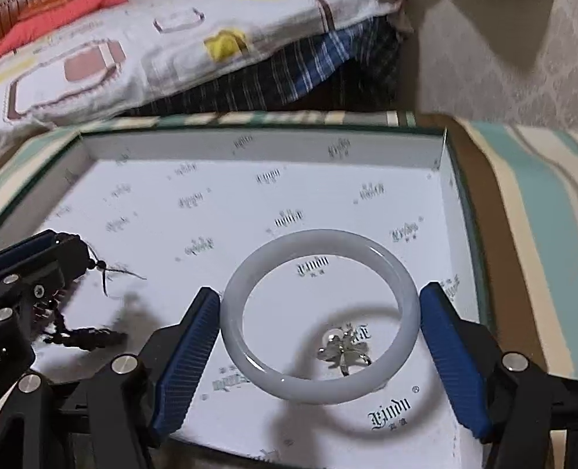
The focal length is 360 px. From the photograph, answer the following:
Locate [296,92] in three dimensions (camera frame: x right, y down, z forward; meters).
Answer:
(0.013, -0.300, 0.713)

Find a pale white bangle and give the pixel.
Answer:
(320, 323)

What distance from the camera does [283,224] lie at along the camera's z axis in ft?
0.73

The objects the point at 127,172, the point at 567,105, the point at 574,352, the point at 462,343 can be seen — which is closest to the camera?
the point at 462,343

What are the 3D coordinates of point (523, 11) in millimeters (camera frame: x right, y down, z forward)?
(457, -431, 482)

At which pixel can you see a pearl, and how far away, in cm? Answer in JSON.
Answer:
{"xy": [343, 349], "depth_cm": 15.9}

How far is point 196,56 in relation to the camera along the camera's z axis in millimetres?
588

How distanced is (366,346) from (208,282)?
0.09 meters

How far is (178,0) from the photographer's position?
868 mm

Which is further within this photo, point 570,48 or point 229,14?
point 229,14

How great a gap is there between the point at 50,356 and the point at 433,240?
0.788ft

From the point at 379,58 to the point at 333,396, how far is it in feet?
2.96

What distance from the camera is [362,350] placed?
0.16 metres

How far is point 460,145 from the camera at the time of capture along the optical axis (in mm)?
262

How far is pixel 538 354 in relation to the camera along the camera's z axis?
136 millimetres

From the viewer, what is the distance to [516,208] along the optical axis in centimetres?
20.2

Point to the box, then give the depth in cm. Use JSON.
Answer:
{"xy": [270, 148], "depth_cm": 26.3}

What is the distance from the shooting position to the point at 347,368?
0.501 feet

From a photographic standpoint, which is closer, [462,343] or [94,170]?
[462,343]

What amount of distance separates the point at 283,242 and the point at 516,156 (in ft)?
0.76
